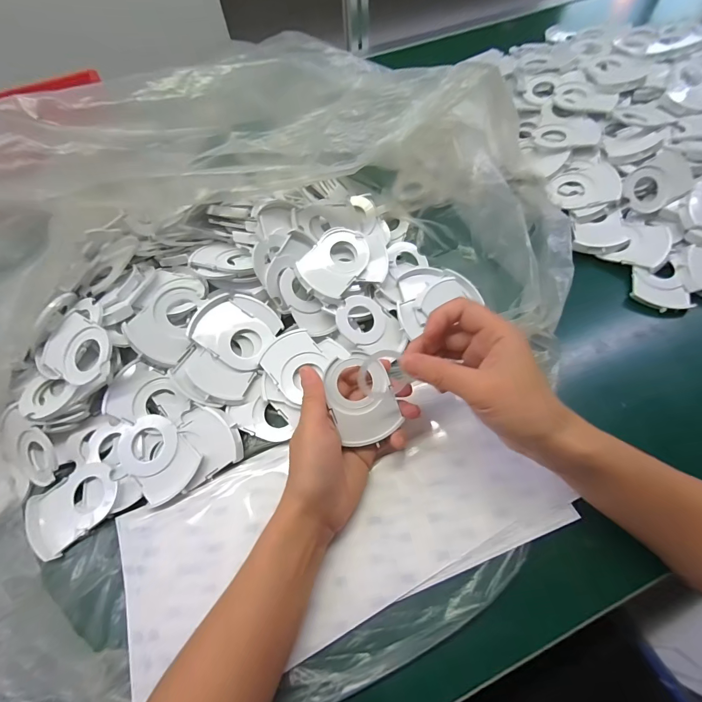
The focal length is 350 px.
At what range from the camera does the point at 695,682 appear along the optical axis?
67.4cm

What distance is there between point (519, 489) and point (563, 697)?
352 mm

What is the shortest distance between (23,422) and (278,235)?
289 millimetres

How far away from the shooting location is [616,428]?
1.115 feet

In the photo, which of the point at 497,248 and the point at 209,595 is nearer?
the point at 209,595

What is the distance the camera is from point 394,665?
0.24 m

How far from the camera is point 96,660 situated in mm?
257

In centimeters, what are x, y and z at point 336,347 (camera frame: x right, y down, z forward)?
(-1.4, -0.3, 34.8)

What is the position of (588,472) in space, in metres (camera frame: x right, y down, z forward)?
(0.159, 0.081, 0.235)

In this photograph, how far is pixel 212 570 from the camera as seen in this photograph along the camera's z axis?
0.28 m

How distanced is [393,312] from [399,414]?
0.13m

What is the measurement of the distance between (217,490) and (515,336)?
0.906 ft

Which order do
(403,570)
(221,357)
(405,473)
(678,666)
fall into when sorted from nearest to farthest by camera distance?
(403,570) < (405,473) < (221,357) < (678,666)

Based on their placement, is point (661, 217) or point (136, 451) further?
point (661, 217)

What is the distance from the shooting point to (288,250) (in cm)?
36.8

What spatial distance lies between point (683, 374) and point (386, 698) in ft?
1.28

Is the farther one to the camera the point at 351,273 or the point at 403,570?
the point at 351,273

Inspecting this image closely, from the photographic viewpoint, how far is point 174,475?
311 millimetres

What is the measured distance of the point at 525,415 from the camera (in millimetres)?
228

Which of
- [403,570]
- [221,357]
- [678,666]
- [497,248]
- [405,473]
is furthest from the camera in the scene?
[678,666]

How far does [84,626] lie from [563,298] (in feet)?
1.61

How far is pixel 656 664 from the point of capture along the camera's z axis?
646 millimetres

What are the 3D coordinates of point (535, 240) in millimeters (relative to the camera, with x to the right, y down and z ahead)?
(192, -115, 367)
